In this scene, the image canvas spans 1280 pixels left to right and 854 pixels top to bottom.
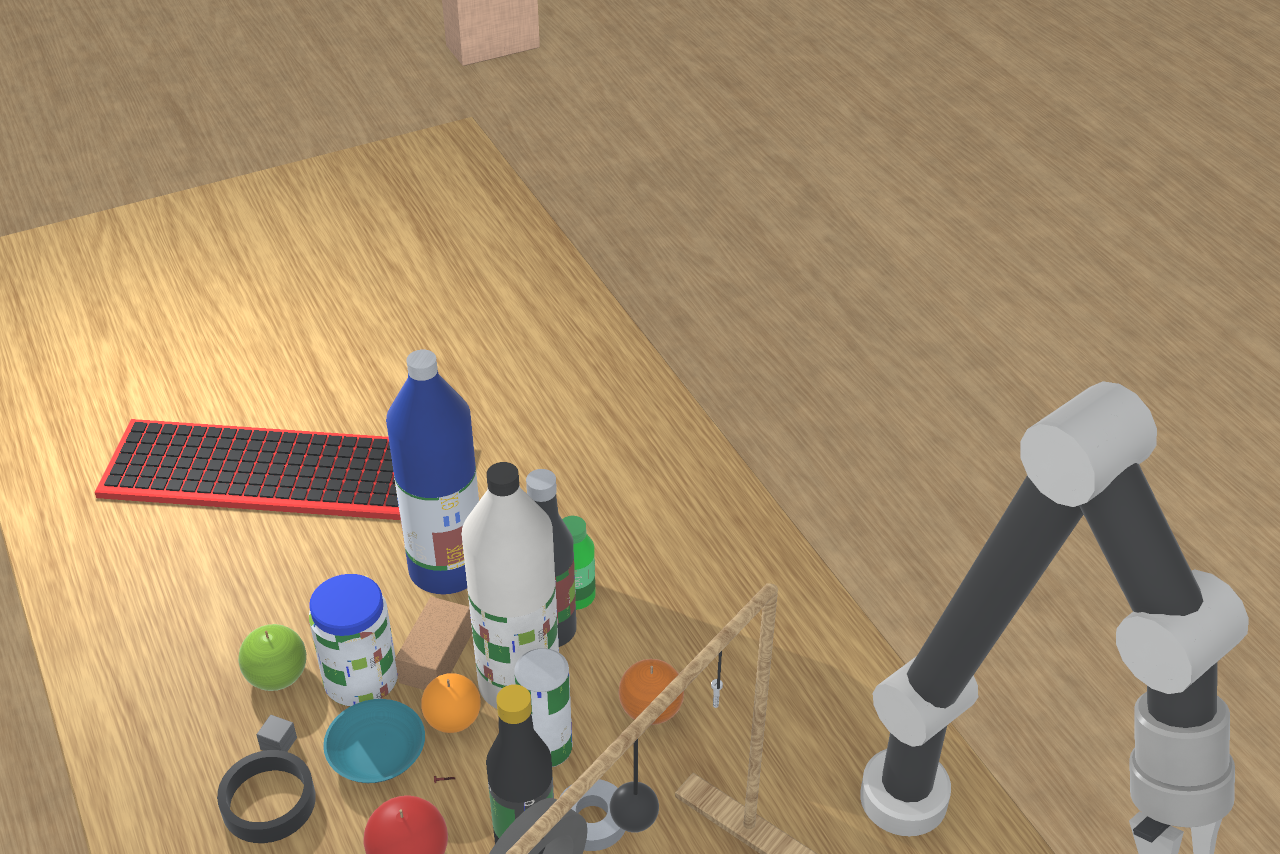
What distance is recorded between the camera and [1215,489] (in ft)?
9.70

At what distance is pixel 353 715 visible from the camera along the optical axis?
1599 mm

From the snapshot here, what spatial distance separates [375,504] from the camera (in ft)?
5.98

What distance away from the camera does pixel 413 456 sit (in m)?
1.60

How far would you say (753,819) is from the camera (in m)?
1.50

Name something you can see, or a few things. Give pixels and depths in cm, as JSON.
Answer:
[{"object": "bowl", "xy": [374, 740], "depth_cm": 159.2}, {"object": "bottle", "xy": [508, 579], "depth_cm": 147.9}]

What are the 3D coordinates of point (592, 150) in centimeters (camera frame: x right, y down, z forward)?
(-11.8, -68.4, 381.8)

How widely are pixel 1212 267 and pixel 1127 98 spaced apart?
2.381 ft

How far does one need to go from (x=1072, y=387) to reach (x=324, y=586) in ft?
6.62

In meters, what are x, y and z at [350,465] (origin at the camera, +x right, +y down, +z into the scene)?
(-0.351, 0.047, 1.870)

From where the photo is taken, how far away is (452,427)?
5.218ft

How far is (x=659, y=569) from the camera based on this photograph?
5.810 ft

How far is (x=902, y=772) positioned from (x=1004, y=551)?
36.0 centimetres

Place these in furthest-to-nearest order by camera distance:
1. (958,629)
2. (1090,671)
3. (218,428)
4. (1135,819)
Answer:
1. (1090,671)
2. (218,428)
3. (958,629)
4. (1135,819)

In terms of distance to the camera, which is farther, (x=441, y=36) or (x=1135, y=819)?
(x=441, y=36)

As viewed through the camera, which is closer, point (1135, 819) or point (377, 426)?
point (1135, 819)

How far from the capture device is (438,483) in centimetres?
162.4

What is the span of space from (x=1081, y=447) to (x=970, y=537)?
1.83 metres
